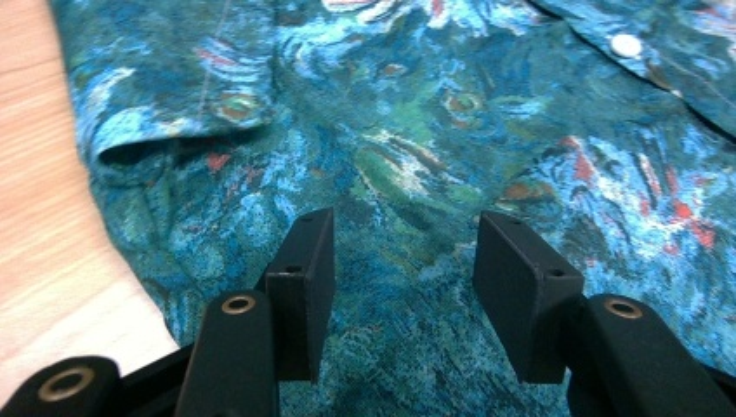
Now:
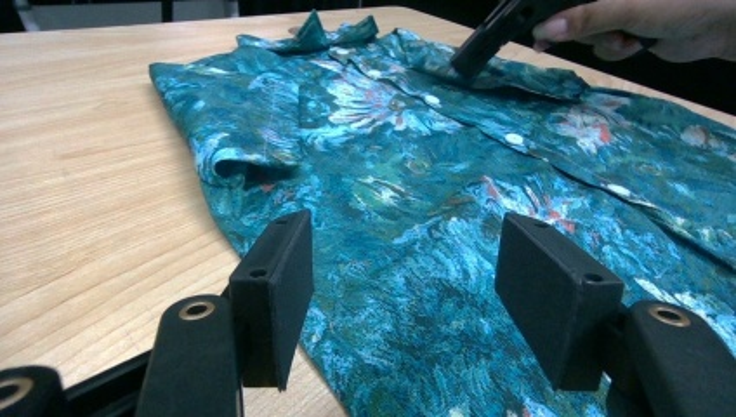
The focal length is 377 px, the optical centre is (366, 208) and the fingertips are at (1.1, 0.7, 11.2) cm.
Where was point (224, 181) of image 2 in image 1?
[129, 178]
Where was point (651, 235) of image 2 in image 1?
out of view
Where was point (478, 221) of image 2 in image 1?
[556, 238]
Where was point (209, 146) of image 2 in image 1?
[92, 106]
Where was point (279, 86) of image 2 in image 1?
out of view
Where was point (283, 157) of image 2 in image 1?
[238, 110]
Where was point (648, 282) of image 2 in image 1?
out of view
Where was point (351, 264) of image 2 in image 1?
[350, 335]
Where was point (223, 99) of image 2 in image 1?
out of view
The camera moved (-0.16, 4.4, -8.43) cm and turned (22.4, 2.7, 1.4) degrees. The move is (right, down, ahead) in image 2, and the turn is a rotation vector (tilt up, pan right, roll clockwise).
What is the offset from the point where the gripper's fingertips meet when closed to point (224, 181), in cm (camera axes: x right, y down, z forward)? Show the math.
Same point in image 1: (129, 178)
Lens distortion: small
Corrected for the turn = (129, 178) rotated by (-22.4, -2.7, -1.4) degrees = (91, 338)
Disparity in y = 338 - 181 = 157 px
Pixels from centre = 338 - 208 = 130 px
Depth = (focal length * move down - pixels from centre * move ahead) / disparity = (377 * 4.4 - 130 * (-8.43)) / 157 = (1658.8 - (-1095.9)) / 157 = 2754.7 / 157 = 17.5 cm
Right of the camera = (x - centre x) * depth / focal length = (224 - 366) * 17.5 / 377 = -6.6 cm
Down from the camera = (y - centre y) * depth / focal length = (181 - 208) * 17.5 / 377 = -1.3 cm
From the fingertips = (right, down, depth) - fingertips = (-6.6, -1.3, 17.5) - (1.1, 0.7, 11.2) = (-7.7, -2.0, 6.3) cm
Between the fingers? no
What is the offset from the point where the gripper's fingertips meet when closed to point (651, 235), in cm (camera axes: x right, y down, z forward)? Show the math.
Same point in image 1: out of view, so can't triangulate
Estimated depth ≈ 19.9 cm
Right of the camera ≈ 15.3 cm
Down from the camera ≈ 1.5 cm
From the fingertips = (right, down, depth) - fingertips = (15.3, 1.5, 19.9) - (1.1, 0.7, 11.2) = (14.2, 0.8, 8.7) cm
Between the fingers? no
